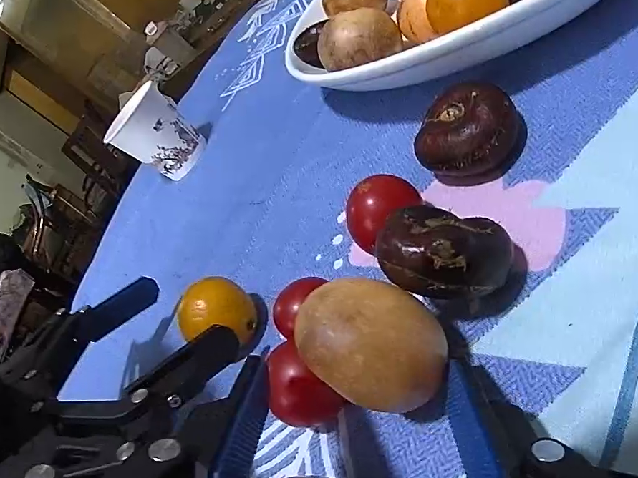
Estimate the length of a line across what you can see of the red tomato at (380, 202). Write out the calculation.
Actual size ≈ 2.7 cm
Edges: (351, 234), (402, 179)
Size in pixels = √((402 − 351)² + (234 − 179)²) = 75 px
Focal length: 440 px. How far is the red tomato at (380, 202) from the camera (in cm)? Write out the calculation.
Distance from the camera = focal length × actual size ÷ size in pixels = 440 × 2.7 ÷ 75 = 15.8 cm
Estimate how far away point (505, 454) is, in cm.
7.7
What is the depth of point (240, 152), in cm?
32.6
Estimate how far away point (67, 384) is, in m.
0.35
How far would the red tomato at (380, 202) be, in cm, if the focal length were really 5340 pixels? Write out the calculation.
Distance from the camera = focal length × actual size ÷ size in pixels = 5340 × 2.7 ÷ 75 = 192.2 cm
